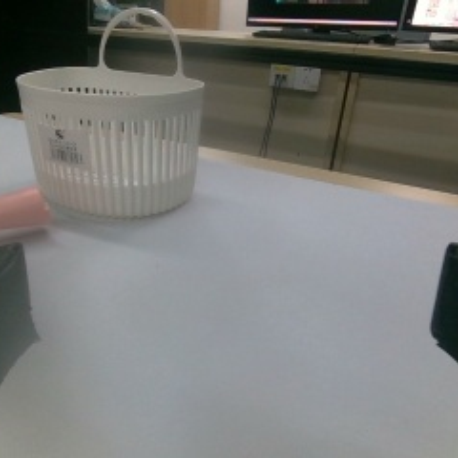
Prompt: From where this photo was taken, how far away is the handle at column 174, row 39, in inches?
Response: ~14.1 inches

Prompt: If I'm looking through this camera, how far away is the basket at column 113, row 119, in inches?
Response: ~11.8 inches

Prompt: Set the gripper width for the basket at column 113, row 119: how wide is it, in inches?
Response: ~5.6 inches

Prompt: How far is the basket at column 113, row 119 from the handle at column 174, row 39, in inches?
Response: ~4.4 inches

